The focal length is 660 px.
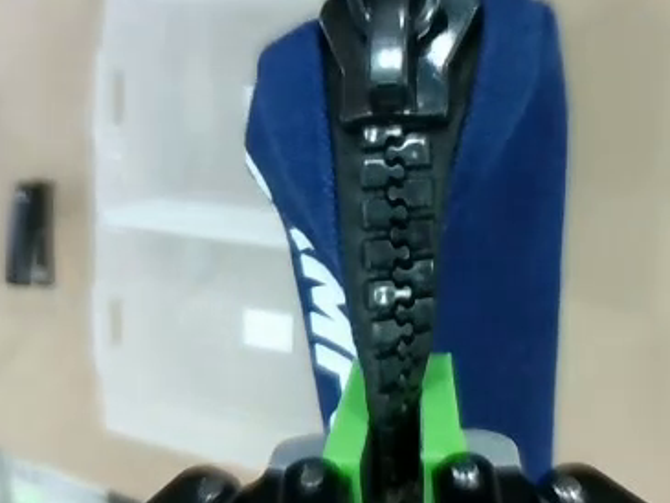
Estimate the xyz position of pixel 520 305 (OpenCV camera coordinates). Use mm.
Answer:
(41, 12, 144)

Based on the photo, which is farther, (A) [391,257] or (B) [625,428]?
(B) [625,428]

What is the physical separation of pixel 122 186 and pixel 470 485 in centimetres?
56.4

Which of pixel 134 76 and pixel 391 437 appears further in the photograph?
pixel 134 76

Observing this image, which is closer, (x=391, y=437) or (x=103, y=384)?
(x=391, y=437)

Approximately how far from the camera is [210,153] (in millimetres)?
623

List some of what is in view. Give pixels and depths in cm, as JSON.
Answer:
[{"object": "pouch", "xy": [492, 219], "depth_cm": 13.1}]

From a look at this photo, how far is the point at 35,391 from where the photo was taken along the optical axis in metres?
0.765

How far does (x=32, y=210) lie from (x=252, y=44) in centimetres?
30.6

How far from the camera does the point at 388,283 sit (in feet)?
0.380

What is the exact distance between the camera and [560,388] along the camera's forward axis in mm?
549

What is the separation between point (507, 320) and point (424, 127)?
5.4 cm

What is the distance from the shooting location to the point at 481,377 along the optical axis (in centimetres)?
14.9

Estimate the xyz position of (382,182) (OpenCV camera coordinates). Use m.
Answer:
(0.008, -0.012, 0.112)

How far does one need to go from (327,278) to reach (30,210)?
0.636 metres

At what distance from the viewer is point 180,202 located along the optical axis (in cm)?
63.4

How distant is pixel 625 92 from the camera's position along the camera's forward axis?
0.491 meters

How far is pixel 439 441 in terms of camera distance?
0.114 m
